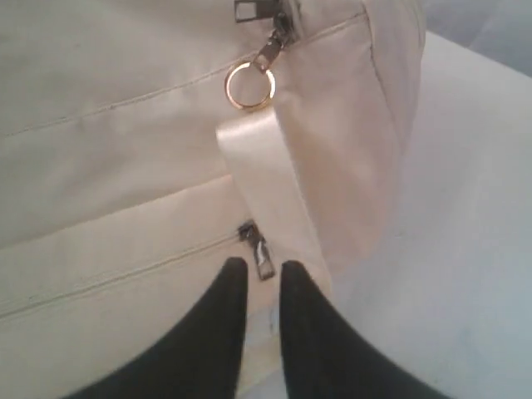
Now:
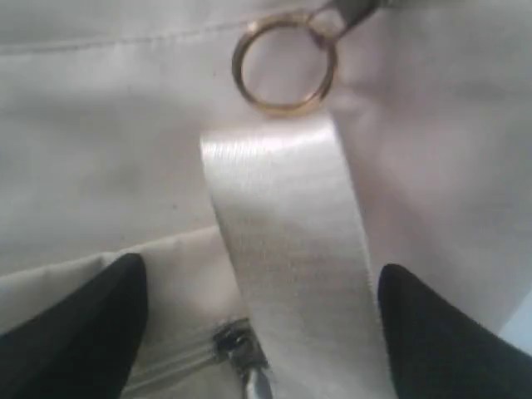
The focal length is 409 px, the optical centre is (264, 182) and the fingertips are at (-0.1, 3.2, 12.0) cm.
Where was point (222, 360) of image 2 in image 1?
[243, 239]
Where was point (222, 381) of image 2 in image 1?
[244, 250]
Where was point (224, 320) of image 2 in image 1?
[241, 221]
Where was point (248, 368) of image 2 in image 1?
[256, 243]
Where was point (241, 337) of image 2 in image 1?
[250, 229]
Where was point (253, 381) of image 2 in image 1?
[259, 247]
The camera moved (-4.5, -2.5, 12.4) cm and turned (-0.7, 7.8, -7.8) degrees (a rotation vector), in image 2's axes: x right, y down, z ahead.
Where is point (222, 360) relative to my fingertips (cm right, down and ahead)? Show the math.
Match in image 1: (243, 239)
Lens distortion: small
With the camera's turn undone = (243, 239) rotated by (0.7, -7.8, 7.8) degrees = (179, 228)
Shift in y = 228 - 360 = -132 px
Pixels from centre = 228 - 182 = 46 px
Depth = (focal length * move down - pixels from centre * move ahead) / shift = (409 * (-2.5) - 46 * 12.4) / (-132) = (-1022.5 - 570.4) / (-132) = -1592.9 / (-132) = 12.1 cm
Right of the camera = (x - centre x) * depth / focal length = (222 - 264) * 12.1 / 409 = -1.2 cm
Down from the camera = (y - centre y) * depth / focal length = (360 - 182) * 12.1 / 409 = 5.3 cm
From the fingertips = (right, down, depth) - fingertips = (-1.2, 5.3, 12.1) - (-0.1, 3.2, 12.0) = (-1.1, 2.1, 0.1) cm
Between the fingers? no
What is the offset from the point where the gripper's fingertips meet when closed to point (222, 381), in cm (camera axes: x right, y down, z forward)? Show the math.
Match in image 1: (244, 250)
Lens distortion: small
With the camera's turn undone = (244, 250) rotated by (0.7, -7.8, 7.8) degrees = (179, 239)
Shift in y = 239 - 381 = -142 px
Pixels from centre = 239 - 182 = 57 px
Depth = (focal length * move down - pixels from centre * move ahead) / shift = (409 * (-2.5) - 57 * 12.4) / (-142) = (-1022.5 - 706.8) / (-142) = -1729.3 / (-142) = 12.2 cm
Right of the camera = (x - centre x) * depth / focal length = (222 - 264) * 12.2 / 409 = -1.3 cm
Down from the camera = (y - centre y) * depth / focal length = (381 - 182) * 12.2 / 409 = 5.9 cm
From the fingertips = (right, down, depth) - fingertips = (-1.3, 5.9, 12.2) - (-0.1, 3.2, 12.0) = (-1.2, 2.7, 0.2) cm
Between the fingers? no
